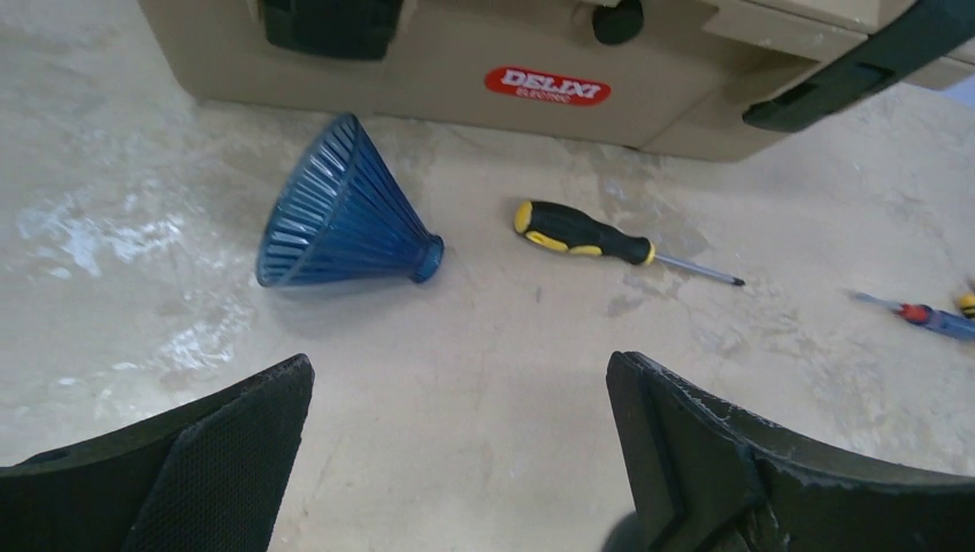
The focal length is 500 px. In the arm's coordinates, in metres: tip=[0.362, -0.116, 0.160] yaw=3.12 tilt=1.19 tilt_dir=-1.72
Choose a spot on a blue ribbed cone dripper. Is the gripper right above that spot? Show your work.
Blue ribbed cone dripper: pixel (346, 232)
Spot straight below the gripper: (396, 402)
Offset right in the picture ≈ -0.039 m
Offset up in the picture ≈ 0.070 m
Picture right, in the arm's axes = (cos(yaw), sin(yaw)) = (cos(3.12), sin(3.12)) = (-1.000, 0.022)
Picture up, in the arm's axes = (-sin(yaw), cos(yaw)) = (-0.022, -1.000)
Move = offset right × picture right + offset up × picture up = -0.039 × (-1.000, 0.022) + 0.070 × (-0.022, -1.000) = (0.037, -0.071) m
Target = tip + move = (0.362, -0.116) + (0.037, -0.071) = (0.399, -0.187) m
Distance to move = √(0.037² + (-0.071)²) = 0.080 m
Lined up (within 0.02 m)? 0.080 ≥ 0.02, so no
